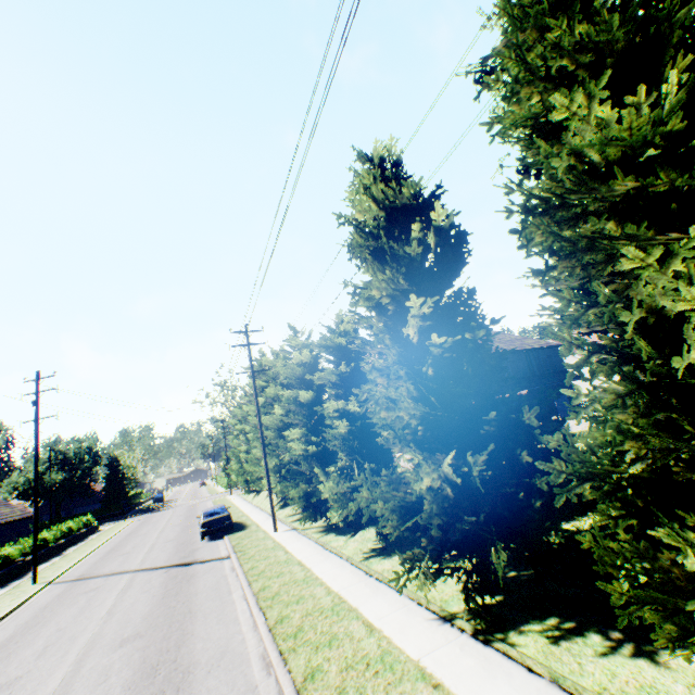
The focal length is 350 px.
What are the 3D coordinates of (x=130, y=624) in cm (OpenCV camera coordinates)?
(-661, 846, 1060)

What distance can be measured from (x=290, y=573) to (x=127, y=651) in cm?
464

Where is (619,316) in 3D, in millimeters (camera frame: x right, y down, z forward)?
(2952, -336, 3771)

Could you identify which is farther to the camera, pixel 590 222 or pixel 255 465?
pixel 255 465

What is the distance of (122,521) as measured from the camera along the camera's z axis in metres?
43.9

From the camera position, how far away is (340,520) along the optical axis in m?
12.6

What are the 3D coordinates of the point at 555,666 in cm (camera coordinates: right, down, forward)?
(321, 492, 536)

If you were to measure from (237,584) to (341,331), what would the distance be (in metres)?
9.87

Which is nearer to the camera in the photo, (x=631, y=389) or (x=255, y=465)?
(x=631, y=389)

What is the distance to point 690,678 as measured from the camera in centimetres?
464

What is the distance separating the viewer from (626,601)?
653 cm

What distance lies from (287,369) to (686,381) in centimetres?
1692

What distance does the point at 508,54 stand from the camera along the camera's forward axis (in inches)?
190

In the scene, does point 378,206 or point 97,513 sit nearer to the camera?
point 378,206

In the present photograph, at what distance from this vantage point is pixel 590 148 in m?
4.07

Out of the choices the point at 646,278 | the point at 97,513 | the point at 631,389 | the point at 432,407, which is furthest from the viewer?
the point at 97,513

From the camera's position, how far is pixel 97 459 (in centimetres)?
5784

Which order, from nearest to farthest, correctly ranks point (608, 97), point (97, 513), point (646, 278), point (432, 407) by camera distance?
point (646, 278)
point (608, 97)
point (432, 407)
point (97, 513)

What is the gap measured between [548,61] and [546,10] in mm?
861

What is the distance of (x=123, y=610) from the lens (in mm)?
11977

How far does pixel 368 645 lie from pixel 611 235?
8.01m

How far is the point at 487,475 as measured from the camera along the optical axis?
7531 mm

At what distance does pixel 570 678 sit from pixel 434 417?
4.43 meters
